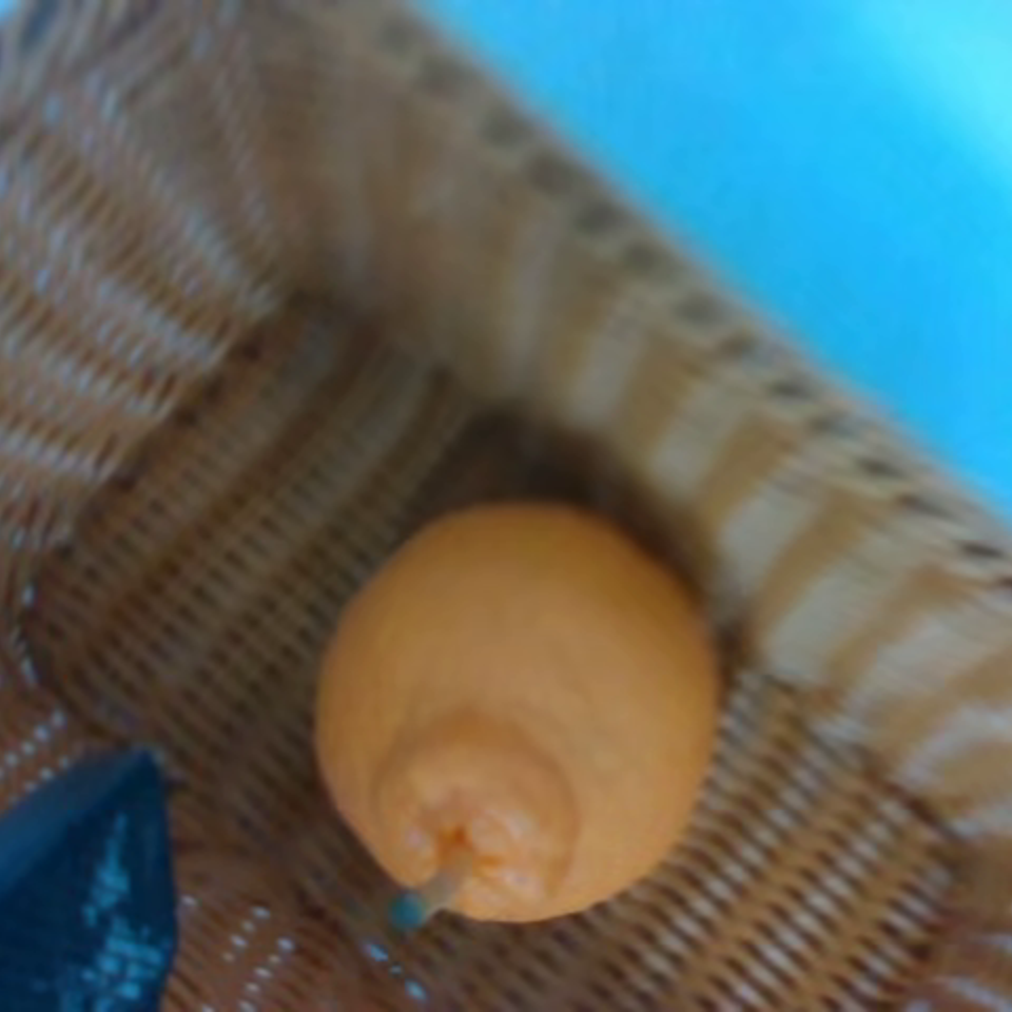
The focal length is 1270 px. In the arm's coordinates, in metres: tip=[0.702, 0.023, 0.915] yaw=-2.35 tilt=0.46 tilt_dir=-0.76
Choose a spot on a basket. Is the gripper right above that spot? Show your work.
Basket: at (249, 190)
Spot straight below the gripper: (630, 714)
Gap right in the image ~ -0.079 m
Gap up in the image ~ 0.108 m
Image right, in the arm's axes = (cos(yaw), sin(yaw)) = (cos(-2.35), sin(-2.35)) = (-0.703, -0.711)
Image up, in the arm's axes = (-sin(yaw), cos(yaw)) = (0.711, -0.703)
Move = gap right * image right + gap up * image up = -0.079 * (-0.703, -0.711) + 0.108 * (0.711, -0.703) = (0.132, -0.020) m
Goal = tip + move = (0.702, 0.023) + (0.132, -0.020) = (0.834, 0.003) m
Length of the move = sqrt(0.132**2 + (-0.020)**2) = 0.134 m
Lined up (within 0.02 m)? 0.134 >= 0.02, so no
